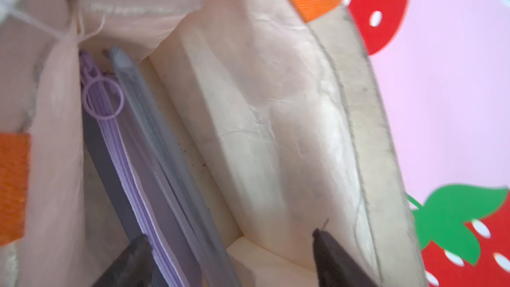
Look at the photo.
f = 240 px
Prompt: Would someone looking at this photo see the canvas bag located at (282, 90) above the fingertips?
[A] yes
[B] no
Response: A

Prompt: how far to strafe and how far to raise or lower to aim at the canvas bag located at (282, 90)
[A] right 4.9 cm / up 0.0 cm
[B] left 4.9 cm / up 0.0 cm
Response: A

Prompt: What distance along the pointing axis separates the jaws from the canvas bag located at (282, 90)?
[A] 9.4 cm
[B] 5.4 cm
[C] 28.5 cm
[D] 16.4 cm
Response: D

